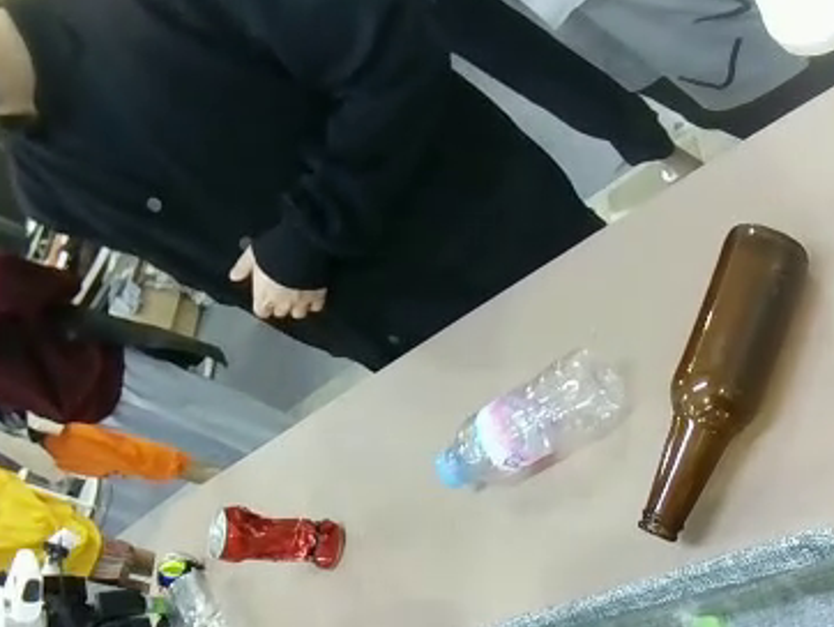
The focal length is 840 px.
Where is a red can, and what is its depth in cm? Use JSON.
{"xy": [245, 535], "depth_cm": 77.2}
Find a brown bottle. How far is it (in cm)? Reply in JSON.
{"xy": [736, 340], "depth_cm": 47.0}
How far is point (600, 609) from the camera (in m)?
0.441
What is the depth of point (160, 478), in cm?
280.6
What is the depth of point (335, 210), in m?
0.759
